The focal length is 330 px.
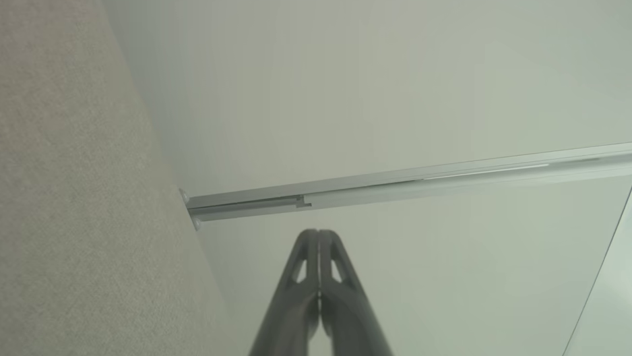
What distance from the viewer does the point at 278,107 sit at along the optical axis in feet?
2.11

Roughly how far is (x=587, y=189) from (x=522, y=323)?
457 millimetres

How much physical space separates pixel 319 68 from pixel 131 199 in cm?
42.9

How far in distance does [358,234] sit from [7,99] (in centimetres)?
68.6

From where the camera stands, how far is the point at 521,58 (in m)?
0.63

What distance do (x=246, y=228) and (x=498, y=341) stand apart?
85.8cm

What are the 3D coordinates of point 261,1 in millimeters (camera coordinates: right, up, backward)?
(-87, 284, -566)

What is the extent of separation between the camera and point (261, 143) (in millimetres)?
670

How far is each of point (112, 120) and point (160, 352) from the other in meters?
0.20

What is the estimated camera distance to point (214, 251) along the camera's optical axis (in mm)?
784

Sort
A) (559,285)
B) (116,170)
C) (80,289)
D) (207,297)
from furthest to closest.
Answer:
(559,285) → (207,297) → (116,170) → (80,289)

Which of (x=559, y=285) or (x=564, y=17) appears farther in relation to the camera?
(x=559, y=285)

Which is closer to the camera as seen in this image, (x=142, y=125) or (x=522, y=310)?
(x=142, y=125)

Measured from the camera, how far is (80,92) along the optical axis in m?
0.25

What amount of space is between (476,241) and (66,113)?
837 mm

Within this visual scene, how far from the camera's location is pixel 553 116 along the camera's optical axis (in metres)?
0.69

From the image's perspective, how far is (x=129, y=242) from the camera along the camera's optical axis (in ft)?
0.88

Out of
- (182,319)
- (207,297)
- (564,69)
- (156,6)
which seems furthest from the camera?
(564,69)

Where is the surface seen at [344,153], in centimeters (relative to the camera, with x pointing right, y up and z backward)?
(6.0, 5.1, -69.8)

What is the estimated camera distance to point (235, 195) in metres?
0.72

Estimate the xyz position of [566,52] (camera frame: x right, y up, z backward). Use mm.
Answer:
(476, 239, -631)

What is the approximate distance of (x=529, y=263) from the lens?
2.768 ft

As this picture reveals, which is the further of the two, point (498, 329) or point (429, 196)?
point (498, 329)
